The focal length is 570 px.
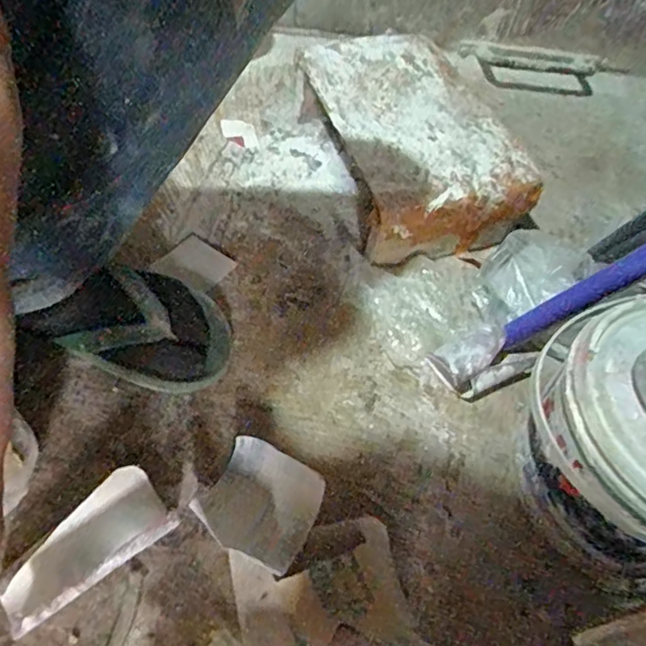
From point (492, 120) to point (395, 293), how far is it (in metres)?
0.225

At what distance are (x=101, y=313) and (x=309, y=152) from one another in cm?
33.9

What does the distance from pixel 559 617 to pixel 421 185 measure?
0.369 meters

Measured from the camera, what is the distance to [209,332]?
497 mm

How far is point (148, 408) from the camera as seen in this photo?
46.9 cm

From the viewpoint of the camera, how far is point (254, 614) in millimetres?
386

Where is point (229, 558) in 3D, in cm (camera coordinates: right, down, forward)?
(-6.6, 16.7, 40.6)

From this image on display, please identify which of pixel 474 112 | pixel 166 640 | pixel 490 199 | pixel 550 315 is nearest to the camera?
pixel 166 640

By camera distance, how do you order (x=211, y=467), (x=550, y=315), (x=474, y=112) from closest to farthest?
(x=211, y=467) → (x=550, y=315) → (x=474, y=112)

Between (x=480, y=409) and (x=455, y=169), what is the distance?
0.232 m

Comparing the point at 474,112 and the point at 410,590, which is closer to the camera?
the point at 410,590

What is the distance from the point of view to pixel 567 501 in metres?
0.414

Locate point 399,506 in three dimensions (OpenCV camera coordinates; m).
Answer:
(0.059, 0.142, 0.444)

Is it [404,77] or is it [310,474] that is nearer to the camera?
[310,474]

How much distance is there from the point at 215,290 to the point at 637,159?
0.624m

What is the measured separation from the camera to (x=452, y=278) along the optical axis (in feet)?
1.959

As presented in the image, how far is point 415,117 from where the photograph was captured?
593 mm

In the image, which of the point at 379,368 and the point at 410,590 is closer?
the point at 410,590

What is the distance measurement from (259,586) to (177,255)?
0.321 m

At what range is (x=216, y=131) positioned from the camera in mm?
686

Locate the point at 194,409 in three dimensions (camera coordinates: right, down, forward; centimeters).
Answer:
(-10.7, 7.2, 47.4)

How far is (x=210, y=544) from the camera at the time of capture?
414 millimetres

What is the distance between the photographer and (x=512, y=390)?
0.522 m
